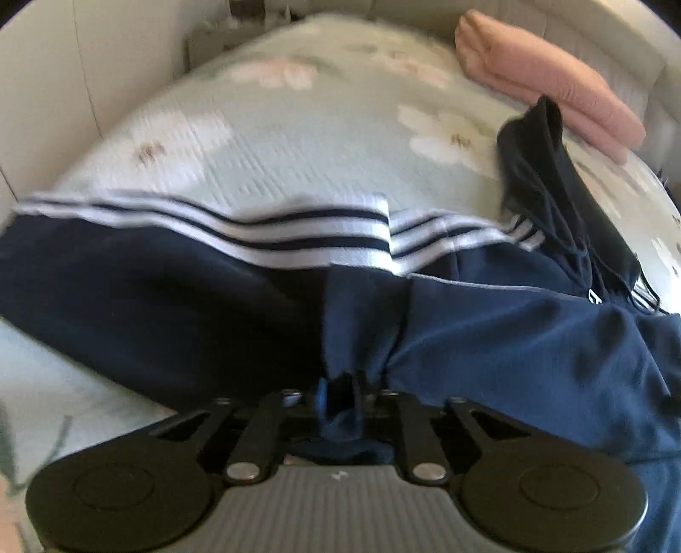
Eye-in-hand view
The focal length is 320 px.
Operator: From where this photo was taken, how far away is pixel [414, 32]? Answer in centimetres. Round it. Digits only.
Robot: 95
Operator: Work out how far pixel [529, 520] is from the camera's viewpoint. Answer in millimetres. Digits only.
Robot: 40
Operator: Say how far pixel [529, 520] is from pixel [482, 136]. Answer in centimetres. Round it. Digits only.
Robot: 55
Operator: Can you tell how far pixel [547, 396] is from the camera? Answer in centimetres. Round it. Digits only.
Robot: 18
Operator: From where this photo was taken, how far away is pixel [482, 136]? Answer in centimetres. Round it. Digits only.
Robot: 45
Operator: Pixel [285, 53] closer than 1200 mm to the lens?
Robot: yes
